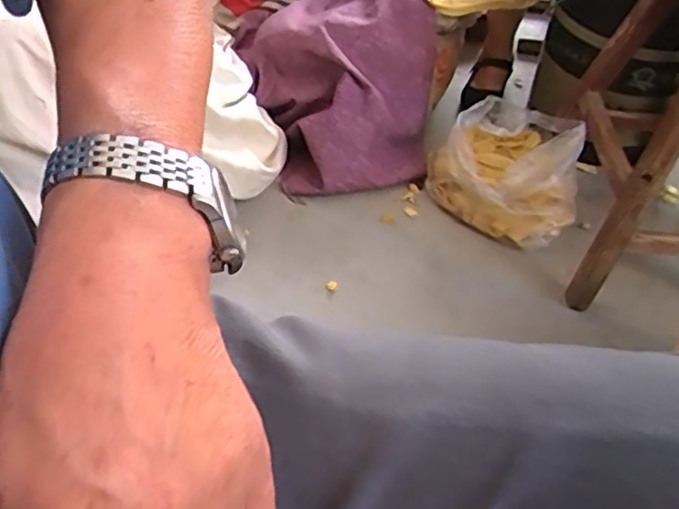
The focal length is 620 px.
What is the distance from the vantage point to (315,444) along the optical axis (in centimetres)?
27.6

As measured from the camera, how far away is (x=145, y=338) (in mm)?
191

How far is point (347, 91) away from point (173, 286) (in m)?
0.91

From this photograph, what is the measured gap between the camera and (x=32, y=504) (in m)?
0.17

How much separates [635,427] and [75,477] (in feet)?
0.71

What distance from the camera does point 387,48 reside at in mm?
1135

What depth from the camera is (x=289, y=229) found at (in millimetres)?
1066

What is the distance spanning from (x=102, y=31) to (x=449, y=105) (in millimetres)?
1249

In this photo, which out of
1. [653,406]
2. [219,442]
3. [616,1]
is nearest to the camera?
[219,442]

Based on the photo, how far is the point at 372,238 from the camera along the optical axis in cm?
104.1

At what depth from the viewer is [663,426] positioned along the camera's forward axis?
0.26m

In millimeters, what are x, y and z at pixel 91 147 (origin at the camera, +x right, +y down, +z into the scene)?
(-84, -36, 209)

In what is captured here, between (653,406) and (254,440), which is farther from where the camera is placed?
(653,406)

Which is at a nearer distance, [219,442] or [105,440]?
[105,440]

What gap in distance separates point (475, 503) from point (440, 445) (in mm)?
27

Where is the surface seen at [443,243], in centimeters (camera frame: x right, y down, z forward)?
(17.7, -1.8, 105.2)

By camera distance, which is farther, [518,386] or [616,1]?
[616,1]

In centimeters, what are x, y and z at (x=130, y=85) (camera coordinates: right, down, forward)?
(-7.7, -6.2, 22.6)

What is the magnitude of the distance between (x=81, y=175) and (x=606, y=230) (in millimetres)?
832

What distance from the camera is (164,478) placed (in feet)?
0.59

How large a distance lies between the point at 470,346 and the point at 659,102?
3.370 ft

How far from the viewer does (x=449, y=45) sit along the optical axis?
3.948 feet

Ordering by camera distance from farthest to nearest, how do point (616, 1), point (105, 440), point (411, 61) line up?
point (411, 61) → point (616, 1) → point (105, 440)
